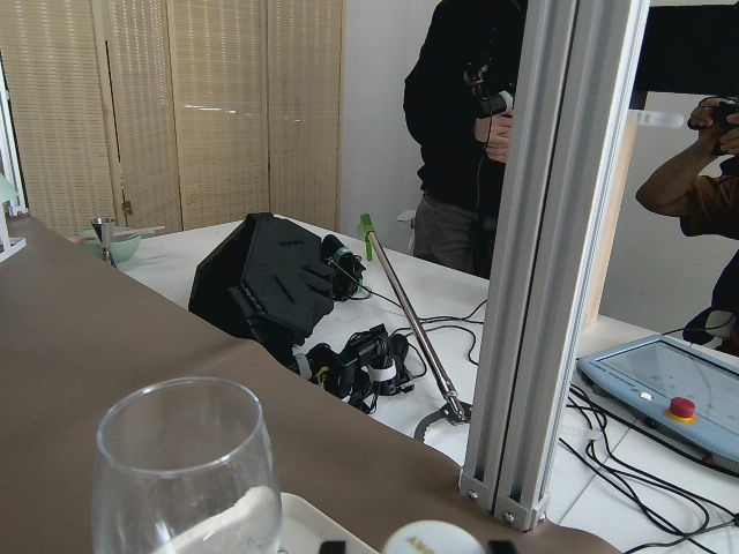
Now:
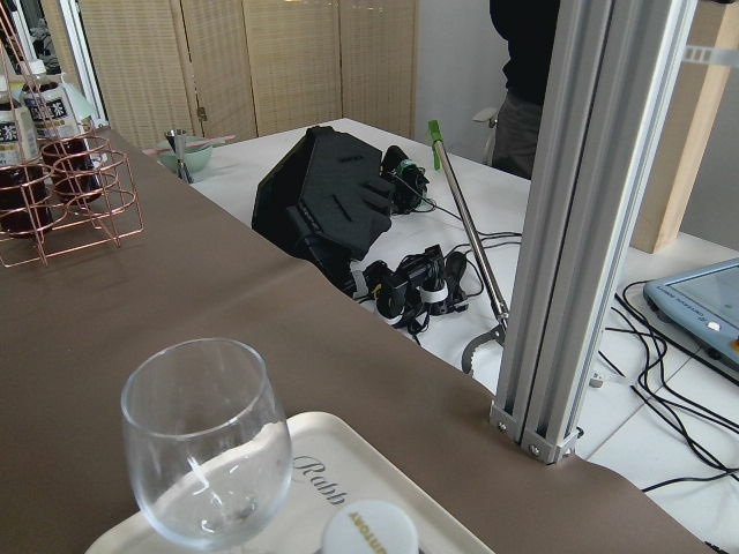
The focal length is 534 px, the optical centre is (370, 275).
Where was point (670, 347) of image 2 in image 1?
[609, 419]
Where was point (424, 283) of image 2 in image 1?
[373, 360]
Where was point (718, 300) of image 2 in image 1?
[645, 373]
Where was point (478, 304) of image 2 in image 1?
[423, 384]
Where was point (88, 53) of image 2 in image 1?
[14, 141]
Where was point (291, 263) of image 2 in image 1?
[235, 343]
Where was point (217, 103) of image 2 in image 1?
[143, 198]
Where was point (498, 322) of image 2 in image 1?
[445, 401]
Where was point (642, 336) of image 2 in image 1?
[582, 410]
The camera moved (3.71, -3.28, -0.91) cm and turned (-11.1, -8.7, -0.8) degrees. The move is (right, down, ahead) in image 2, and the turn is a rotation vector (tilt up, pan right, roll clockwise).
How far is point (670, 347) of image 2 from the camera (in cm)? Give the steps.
Same point in image 1: (609, 419)
Lens distortion: small
With the camera's turn undone = (609, 419) rotated by (11.1, 8.7, 0.8) degrees = (702, 323)
Shift in x = 702 - 670 = 32 px
Pixels from centre = 702 - 370 = 332 px
Depth = (focal length * move right - pixels from centre * move ahead) / shift = (534 * 3.71 - 332 * (-0.91)) / 32 = (1981.14 - (-302.12)) / 32 = 2283.26 / 32 = 71.4 cm
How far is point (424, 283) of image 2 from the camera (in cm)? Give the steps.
Same point in image 1: (373, 360)
Lens distortion: small
With the camera's turn undone = (373, 360) rotated by (11.1, 8.7, 0.8) degrees = (454, 257)
Shift in x = 454 - 424 = 30 px
Pixels from centre = 454 - 370 = 84 px
Depth = (focal length * move right - pixels from centre * move ahead) / shift = (534 * 3.71 - 84 * (-0.91)) / 30 = (1981.14 - (-76.44)) / 30 = 2057.58 / 30 = 68.6 cm
